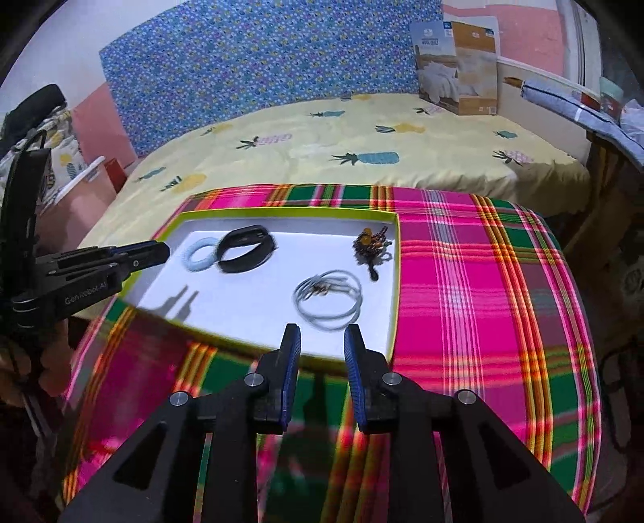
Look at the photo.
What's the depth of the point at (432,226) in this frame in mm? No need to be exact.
Roughly 256 millimetres.

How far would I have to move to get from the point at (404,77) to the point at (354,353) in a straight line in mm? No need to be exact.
They're about 1576 millimetres apart.

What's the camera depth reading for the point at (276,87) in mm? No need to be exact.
I'd say 1028 millimetres.

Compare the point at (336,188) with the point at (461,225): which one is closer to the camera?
The point at (461,225) is nearer the lens.

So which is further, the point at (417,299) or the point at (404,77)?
Farther: the point at (404,77)

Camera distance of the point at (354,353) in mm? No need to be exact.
Close to 97 millimetres.

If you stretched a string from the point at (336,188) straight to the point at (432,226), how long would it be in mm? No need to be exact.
Just about 142 millimetres.

